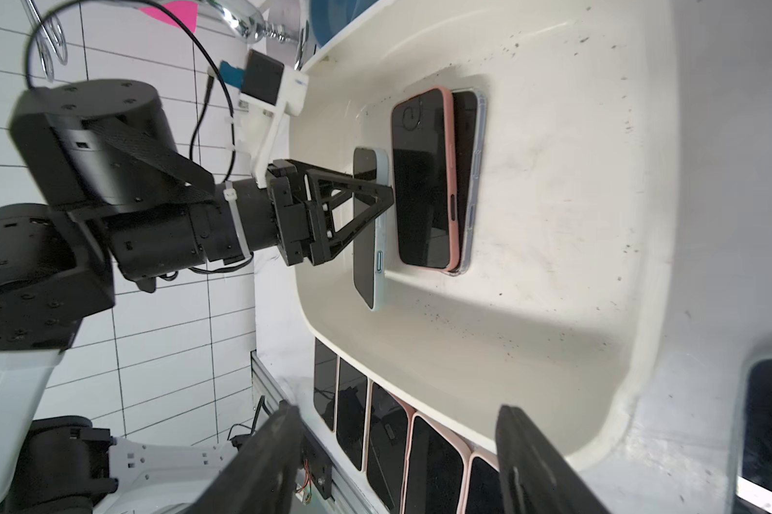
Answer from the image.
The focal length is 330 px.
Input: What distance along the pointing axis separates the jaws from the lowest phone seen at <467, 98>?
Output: 23.0 cm.
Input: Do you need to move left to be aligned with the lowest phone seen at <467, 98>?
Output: No.
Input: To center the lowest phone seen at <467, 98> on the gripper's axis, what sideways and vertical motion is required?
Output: 5.4 cm right, 6.4 cm up.
